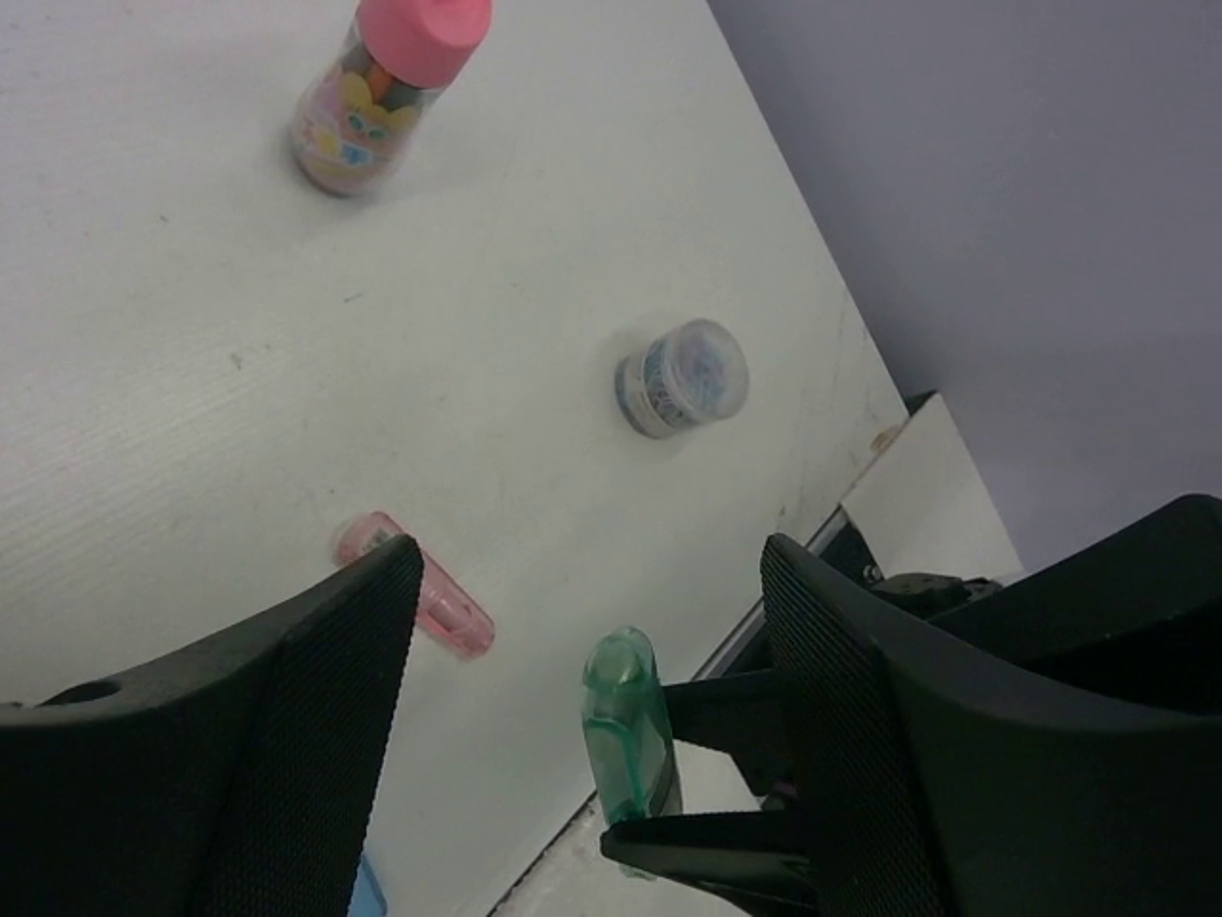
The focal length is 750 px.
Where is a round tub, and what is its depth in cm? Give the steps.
Pixel: (682, 375)
Edges: (616, 401), (746, 357)
Apparent size = sqrt((746 - 616)^2 + (401 - 357)^2) = 137 px
True size: about 8.2 cm
Distance = focal length * true size / apparent size = 750 * 8.2 / 137 = 44.9 cm
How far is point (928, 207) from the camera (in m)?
0.596
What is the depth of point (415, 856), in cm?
32.2
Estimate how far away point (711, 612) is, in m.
0.458
